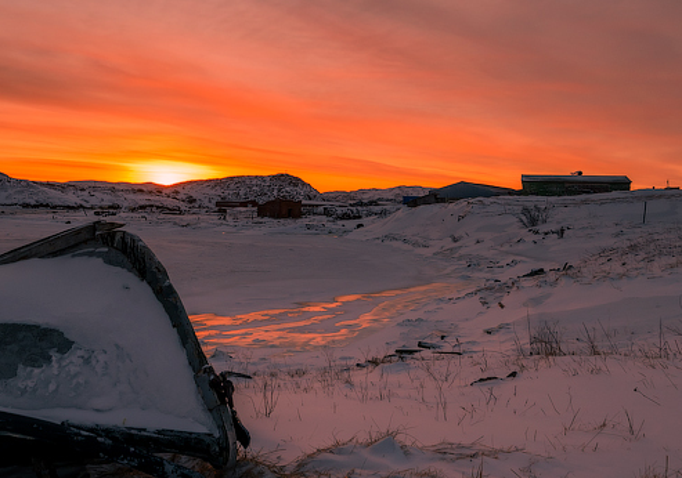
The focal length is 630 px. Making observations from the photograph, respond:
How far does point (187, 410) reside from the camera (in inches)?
154

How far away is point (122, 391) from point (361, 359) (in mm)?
6023

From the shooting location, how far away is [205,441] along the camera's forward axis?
3.77 m

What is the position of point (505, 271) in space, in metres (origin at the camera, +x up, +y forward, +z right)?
(-0.85, 21.24, 5.01)

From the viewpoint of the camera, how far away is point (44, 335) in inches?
155

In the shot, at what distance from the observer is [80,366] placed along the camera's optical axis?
386 centimetres

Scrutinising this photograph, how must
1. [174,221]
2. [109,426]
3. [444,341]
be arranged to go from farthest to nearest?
[174,221] > [444,341] > [109,426]

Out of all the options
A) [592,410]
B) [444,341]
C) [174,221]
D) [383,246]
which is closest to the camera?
[592,410]

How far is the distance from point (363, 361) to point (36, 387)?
6116 millimetres

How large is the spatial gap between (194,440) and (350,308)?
1136 cm

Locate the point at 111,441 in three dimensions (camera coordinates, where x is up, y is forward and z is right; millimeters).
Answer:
(-1075, 3542, -1268)

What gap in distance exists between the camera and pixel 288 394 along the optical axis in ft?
22.5

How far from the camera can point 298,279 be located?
1951 cm

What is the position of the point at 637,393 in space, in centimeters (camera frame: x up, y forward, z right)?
(-122, 599, 243)

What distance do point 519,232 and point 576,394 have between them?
2405cm

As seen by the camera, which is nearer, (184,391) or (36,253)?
(184,391)

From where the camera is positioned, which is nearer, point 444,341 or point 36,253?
point 36,253

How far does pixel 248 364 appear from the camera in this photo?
9.40 meters

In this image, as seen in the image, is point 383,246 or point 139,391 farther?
point 383,246

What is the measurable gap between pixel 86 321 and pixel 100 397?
579 mm

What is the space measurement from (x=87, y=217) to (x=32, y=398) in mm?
52692

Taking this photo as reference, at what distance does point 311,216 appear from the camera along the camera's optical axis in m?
65.4

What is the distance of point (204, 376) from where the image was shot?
4.16 metres
